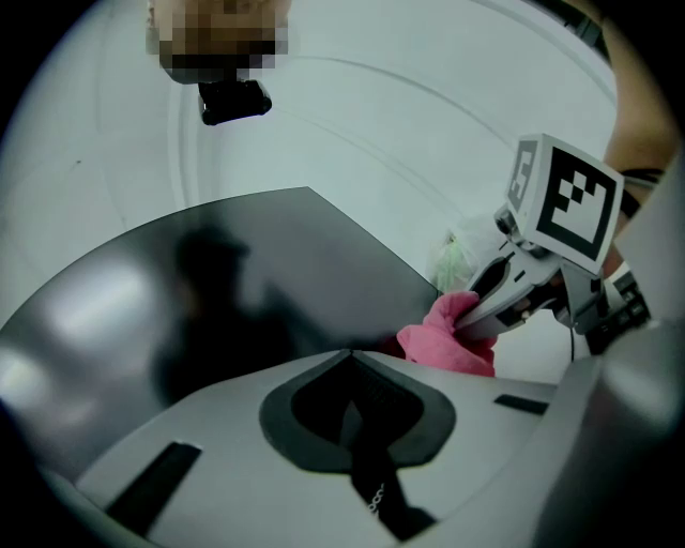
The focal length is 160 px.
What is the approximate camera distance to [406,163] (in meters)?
0.49

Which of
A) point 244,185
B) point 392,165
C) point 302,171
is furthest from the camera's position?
point 244,185

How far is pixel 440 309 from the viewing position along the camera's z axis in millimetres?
155

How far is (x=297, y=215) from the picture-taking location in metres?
0.23

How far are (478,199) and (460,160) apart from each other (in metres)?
0.14

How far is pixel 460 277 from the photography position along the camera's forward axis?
0.36 metres

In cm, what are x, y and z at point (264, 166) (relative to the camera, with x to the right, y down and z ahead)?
(-53.4, -71.8, 89.0)

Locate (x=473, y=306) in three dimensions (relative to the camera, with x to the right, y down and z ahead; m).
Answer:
(0.135, 0.034, 0.142)

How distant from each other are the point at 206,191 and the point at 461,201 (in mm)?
2544

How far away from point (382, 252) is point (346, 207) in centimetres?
52.9

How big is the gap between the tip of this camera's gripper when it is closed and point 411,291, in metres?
0.16

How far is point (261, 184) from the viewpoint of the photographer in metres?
0.99

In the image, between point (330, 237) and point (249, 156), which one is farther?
point (249, 156)

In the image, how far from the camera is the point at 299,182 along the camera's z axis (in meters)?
0.81

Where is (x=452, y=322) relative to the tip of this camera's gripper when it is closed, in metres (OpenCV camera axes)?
(0.106, -0.002, 0.040)

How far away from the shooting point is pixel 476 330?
12.2 centimetres

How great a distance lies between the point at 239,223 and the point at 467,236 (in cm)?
49.8

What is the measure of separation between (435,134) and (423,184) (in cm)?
18.0

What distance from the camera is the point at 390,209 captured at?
61.5cm

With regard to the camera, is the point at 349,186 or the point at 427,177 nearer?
the point at 427,177

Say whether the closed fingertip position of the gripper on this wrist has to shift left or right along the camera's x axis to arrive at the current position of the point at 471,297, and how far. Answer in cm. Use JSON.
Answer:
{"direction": "right", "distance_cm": 12.5}

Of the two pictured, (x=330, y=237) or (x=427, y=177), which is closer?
(x=330, y=237)

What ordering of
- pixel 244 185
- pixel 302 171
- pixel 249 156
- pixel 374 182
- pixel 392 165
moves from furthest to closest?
pixel 244 185 > pixel 249 156 > pixel 302 171 > pixel 374 182 > pixel 392 165

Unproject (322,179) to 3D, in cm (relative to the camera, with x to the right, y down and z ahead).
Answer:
(-11.0, -46.4, 71.6)

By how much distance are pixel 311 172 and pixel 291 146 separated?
0.694 feet

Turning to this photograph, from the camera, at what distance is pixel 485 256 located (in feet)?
1.04
